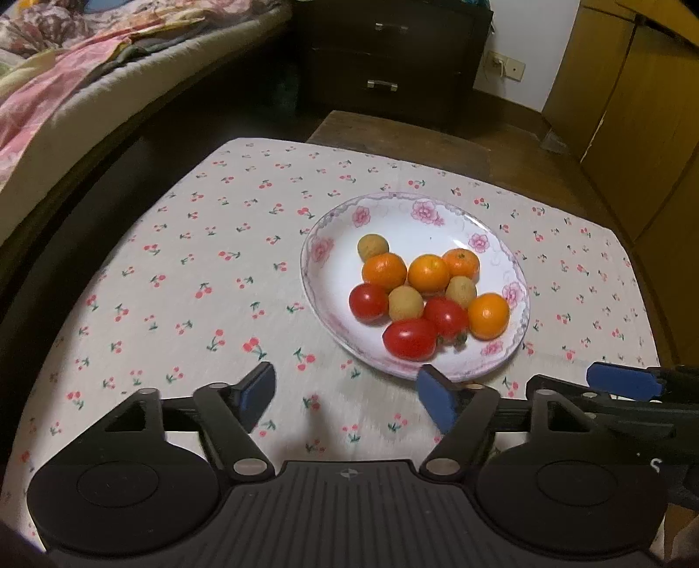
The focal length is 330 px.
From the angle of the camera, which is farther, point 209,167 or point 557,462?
point 209,167

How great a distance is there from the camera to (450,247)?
296 millimetres

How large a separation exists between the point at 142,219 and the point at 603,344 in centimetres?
50.3

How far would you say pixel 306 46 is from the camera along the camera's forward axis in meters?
0.773

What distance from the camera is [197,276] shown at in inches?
10.17

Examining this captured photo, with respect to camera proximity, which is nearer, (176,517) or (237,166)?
(176,517)

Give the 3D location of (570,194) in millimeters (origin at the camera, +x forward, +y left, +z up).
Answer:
(931, -805, 357)

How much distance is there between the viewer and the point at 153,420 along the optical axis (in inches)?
2.79

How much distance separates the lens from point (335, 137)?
444 mm

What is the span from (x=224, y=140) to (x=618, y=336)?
67.7 centimetres

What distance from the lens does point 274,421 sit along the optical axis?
0.656 ft

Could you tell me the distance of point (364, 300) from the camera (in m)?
0.226

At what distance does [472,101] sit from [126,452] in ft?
5.016

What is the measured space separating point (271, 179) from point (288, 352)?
0.707 ft

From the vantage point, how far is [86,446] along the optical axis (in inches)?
2.09

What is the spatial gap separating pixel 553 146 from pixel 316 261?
1334 millimetres

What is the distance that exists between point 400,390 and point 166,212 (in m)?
0.287

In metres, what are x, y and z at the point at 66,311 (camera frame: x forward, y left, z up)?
(0.223, 0.264, -0.017)

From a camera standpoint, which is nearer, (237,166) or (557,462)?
(557,462)

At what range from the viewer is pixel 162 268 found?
258mm

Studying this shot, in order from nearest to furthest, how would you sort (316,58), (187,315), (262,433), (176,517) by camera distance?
(176,517)
(262,433)
(187,315)
(316,58)

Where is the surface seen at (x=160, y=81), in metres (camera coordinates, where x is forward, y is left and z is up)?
(0.304, 0.240, 0.274)

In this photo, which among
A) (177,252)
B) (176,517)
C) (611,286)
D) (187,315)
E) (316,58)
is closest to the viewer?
(176,517)
